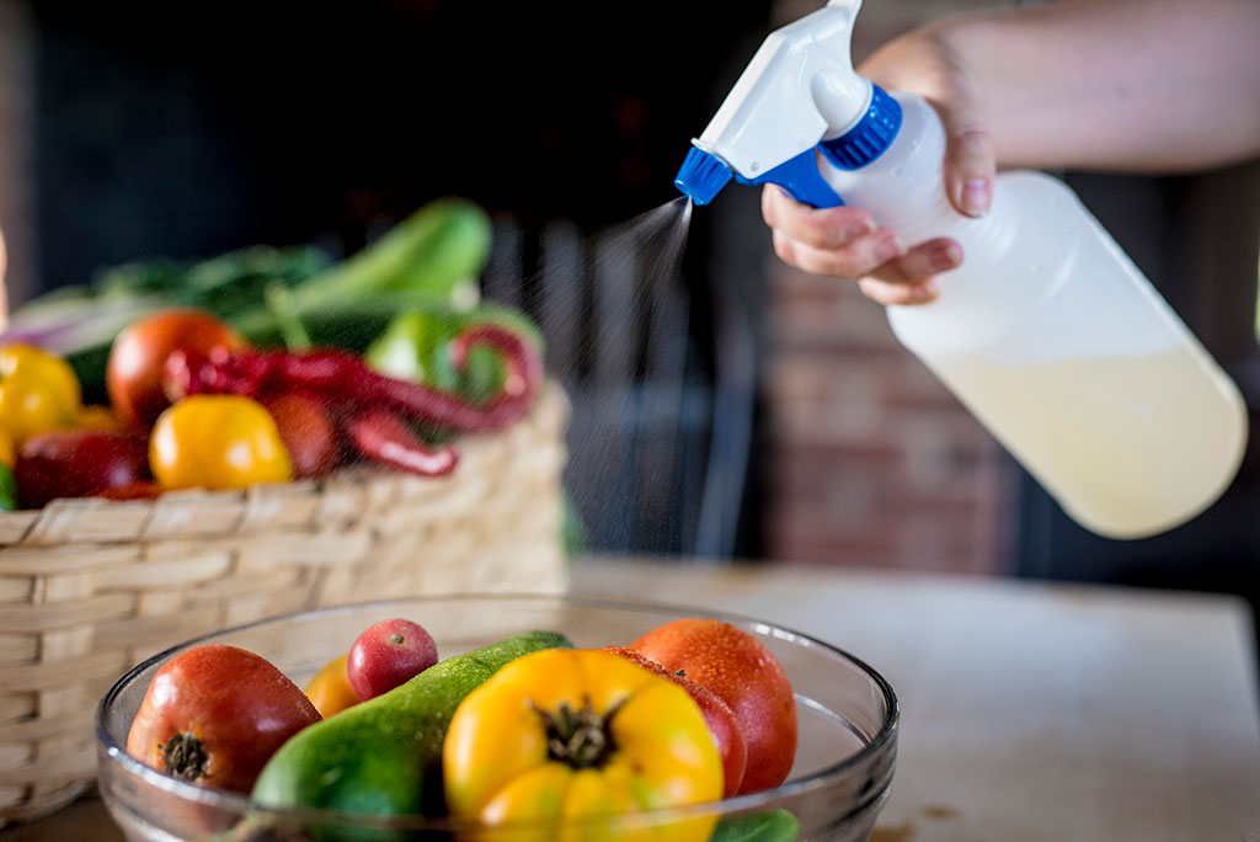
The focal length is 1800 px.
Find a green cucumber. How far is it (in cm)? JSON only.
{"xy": [386, 742], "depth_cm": 57.3}
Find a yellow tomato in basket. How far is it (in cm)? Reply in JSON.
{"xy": [217, 445], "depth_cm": 82.7}
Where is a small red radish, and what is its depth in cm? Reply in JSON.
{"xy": [388, 656], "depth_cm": 65.4}
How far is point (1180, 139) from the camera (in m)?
1.04
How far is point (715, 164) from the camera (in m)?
0.67
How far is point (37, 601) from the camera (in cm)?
72.5
